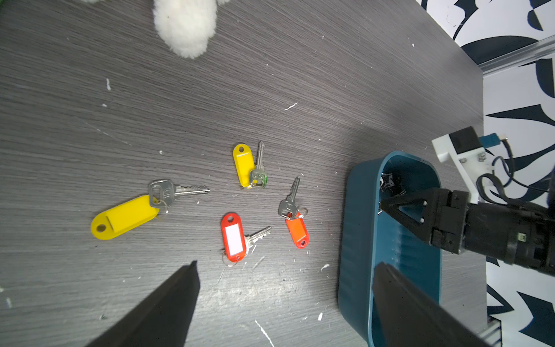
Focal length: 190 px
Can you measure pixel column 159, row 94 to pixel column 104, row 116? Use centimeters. Approximately 4.8 cm.
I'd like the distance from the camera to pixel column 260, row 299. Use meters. Approximately 0.228 m.
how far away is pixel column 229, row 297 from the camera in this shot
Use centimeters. Approximately 21.1 cm.
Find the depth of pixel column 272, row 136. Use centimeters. Approximately 24.7 cm.
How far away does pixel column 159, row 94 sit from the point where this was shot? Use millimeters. Approximately 190 mm.
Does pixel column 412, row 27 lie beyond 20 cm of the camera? Yes.
